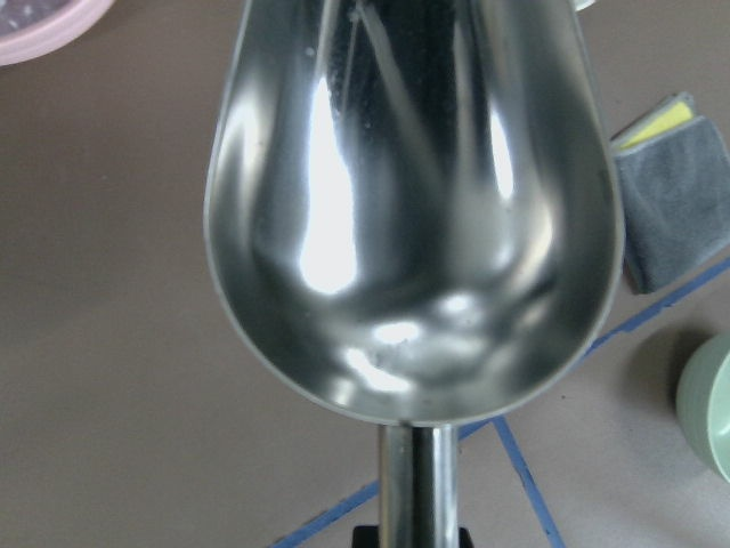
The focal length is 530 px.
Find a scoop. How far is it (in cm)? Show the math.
Pixel: (414, 231)
Endpoints: (213, 274), (616, 274)
Size in pixels = 616 − 213 = 403 px
True size ≈ 10.9 cm
Distance from the camera = focal length × true size ÷ size in pixels = 530 × 10.9 ÷ 403 = 14.3 cm
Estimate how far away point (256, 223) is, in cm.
14.5
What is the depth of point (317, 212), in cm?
14.8
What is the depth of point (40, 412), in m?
0.317
